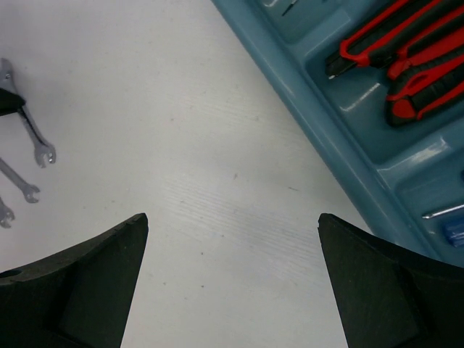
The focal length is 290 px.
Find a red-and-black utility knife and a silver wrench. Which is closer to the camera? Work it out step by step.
Red-and-black utility knife: at (373, 45), depth ≈ 21.3 cm
Silver wrench: at (44, 148), depth ≈ 39.7 cm
Depths: 21.3 < 39.7
Closer: red-and-black utility knife
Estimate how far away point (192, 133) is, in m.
0.322
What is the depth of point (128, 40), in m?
0.347
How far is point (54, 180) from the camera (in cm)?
39.4
